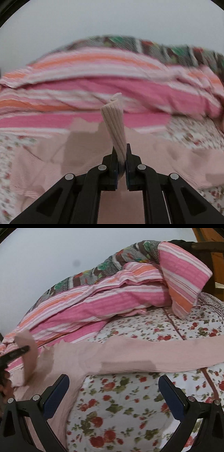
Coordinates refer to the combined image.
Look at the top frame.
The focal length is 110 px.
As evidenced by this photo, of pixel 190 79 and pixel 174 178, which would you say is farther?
pixel 190 79

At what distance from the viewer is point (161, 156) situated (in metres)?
0.219

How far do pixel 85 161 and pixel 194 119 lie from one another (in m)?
0.441

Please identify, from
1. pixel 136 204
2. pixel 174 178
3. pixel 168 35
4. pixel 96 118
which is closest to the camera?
pixel 174 178

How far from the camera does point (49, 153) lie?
228mm

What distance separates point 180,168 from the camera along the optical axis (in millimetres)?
179

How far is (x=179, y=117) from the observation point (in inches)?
14.44

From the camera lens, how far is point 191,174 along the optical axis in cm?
15.7

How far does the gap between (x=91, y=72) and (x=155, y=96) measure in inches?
8.07

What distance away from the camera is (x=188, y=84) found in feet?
1.006

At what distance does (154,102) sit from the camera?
309 millimetres

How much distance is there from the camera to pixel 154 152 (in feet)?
0.759

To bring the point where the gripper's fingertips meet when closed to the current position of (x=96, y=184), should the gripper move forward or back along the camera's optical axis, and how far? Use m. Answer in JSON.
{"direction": "back", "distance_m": 0.072}

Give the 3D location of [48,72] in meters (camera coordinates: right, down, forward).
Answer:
(-0.209, -0.132, 0.286)

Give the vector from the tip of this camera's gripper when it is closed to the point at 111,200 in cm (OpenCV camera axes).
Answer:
(-1.5, 10.1, 0.3)

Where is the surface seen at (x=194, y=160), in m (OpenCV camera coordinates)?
(0.211, 0.121, 0.190)

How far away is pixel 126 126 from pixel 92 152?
13.1 cm

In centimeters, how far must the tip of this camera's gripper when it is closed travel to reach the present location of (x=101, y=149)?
11.7

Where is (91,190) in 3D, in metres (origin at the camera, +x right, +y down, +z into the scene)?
(-0.013, 0.045, 0.049)

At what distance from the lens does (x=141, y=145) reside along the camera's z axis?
25.6 cm

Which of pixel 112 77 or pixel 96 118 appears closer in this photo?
pixel 112 77

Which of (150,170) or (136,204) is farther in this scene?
(136,204)

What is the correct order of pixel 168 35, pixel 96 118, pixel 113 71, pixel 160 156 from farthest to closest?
pixel 168 35, pixel 96 118, pixel 113 71, pixel 160 156

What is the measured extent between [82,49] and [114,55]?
14.3cm

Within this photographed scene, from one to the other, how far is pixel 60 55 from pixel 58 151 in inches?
13.28

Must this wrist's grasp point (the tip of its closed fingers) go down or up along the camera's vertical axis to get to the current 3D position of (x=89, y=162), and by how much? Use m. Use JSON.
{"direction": "down", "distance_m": 0.059}

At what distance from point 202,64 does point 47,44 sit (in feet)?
2.819
